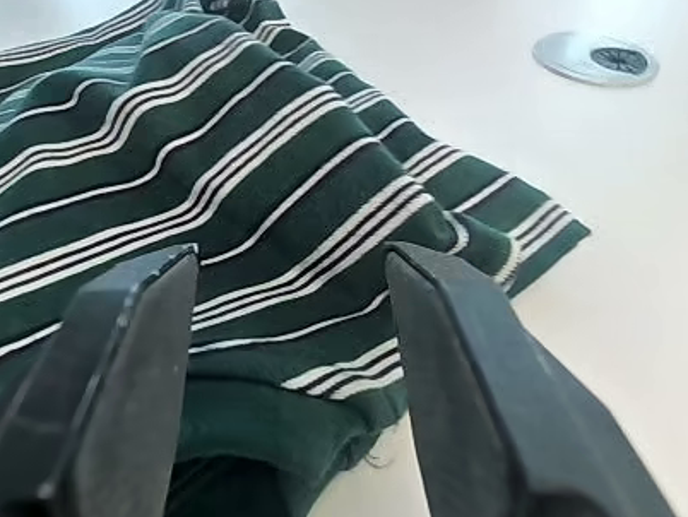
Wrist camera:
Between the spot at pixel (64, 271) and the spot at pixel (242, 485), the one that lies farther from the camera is the spot at pixel (64, 271).
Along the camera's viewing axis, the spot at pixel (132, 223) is 149 millimeters out.
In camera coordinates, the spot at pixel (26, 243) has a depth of 143 millimeters.
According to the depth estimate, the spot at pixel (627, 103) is 263 millimeters from the camera.
